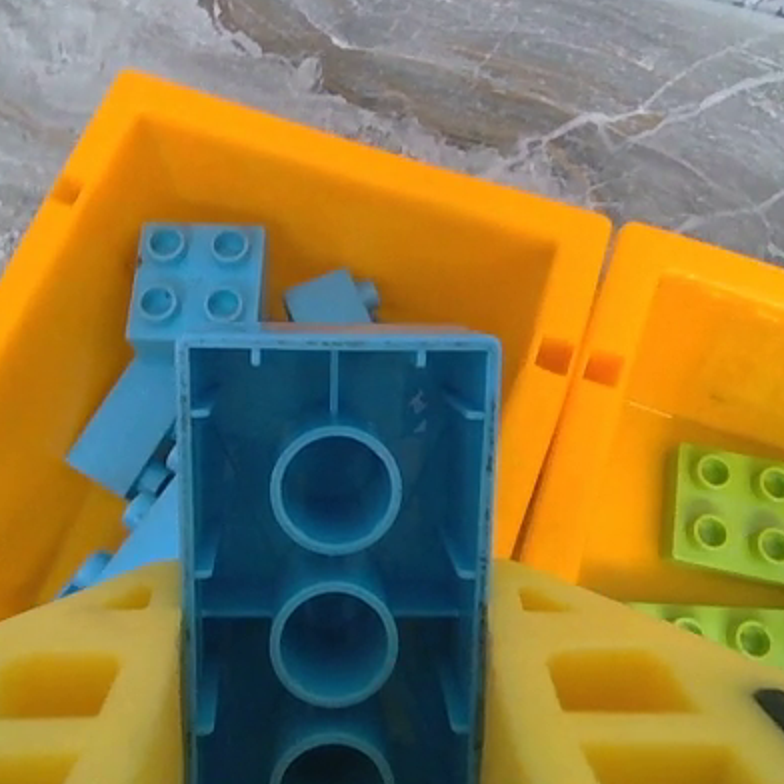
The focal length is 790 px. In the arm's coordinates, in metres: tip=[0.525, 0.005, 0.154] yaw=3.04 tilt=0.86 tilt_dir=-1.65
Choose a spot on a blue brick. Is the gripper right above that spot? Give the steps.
Blue brick: pixel (335, 475)
Where the gripper would land: (330, 610)
Gap right in the image ≈ 0.001 m
Gap up in the image ≈ 0.012 m
Image right, in the arm's axes = (cos(yaw), sin(yaw)) = (cos(3.04), sin(3.04)) = (-0.995, 0.101)
Image up, in the arm's axes = (-sin(yaw), cos(yaw)) = (-0.101, -0.995)
Move = gap right * image right + gap up * image up = 0.001 * (-0.995, 0.101) + 0.012 * (-0.101, -0.995) = (-0.002, -0.012) m
Goal = tip + move = (0.525, 0.005) + (-0.002, -0.012) = (0.523, -0.007) m
Length of the move = sqrt((-0.002)^2 + (-0.012)^2) = 0.012 m
Lined up (within 0.02 m)? 0.012 < 0.02, so yes
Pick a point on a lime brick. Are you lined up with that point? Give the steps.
Lime brick: pixel (761, 519)
Where the gripper would land: (330, 610)
Gap right in the image ≈ 0.110 m
Gap up in the image ≈ 0.028 m
Image right, in the arm's axes = (cos(yaw), sin(yaw)) = (cos(3.04), sin(3.04)) = (-0.995, 0.101)
Image up, in the arm's axes = (-sin(yaw), cos(yaw)) = (-0.101, -0.995)
Move = gap right * image right + gap up * image up = 0.110 * (-0.995, 0.101) + 0.028 * (-0.101, -0.995) = (-0.112, -0.017) m
Goal = tip + move = (0.525, 0.005) + (-0.112, -0.017) = (0.413, -0.012) m
Length of the move = sqrt((-0.112)^2 + (-0.017)^2) = 0.113 m
Lined up (within 0.02 m)? 0.113 >= 0.02, so no
